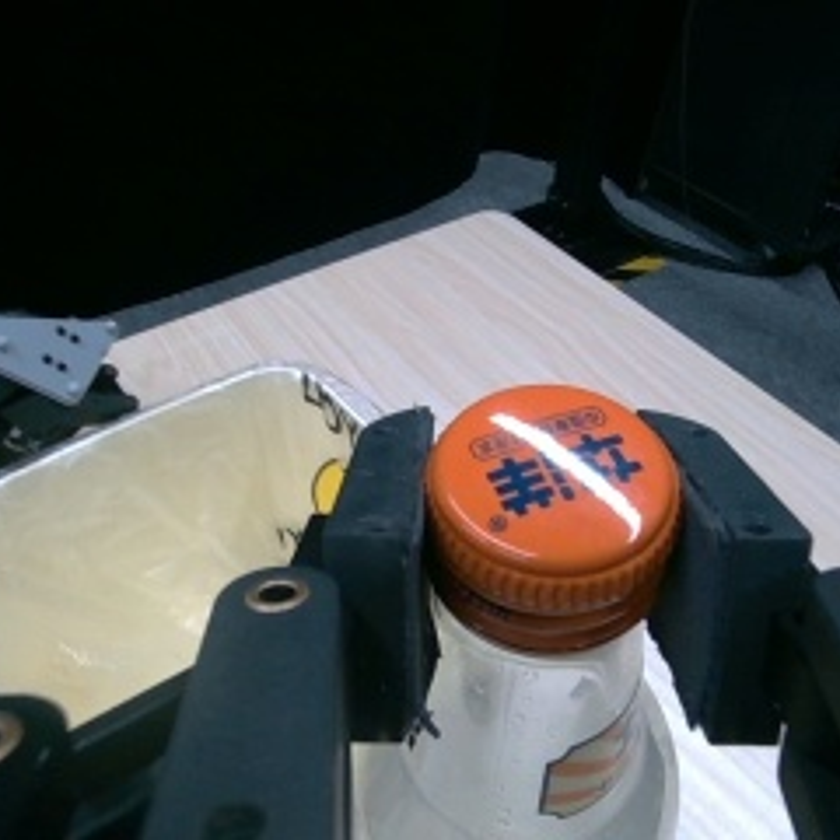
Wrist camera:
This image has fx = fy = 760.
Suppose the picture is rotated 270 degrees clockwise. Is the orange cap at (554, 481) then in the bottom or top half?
Top
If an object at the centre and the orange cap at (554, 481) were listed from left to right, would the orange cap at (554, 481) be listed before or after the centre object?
After
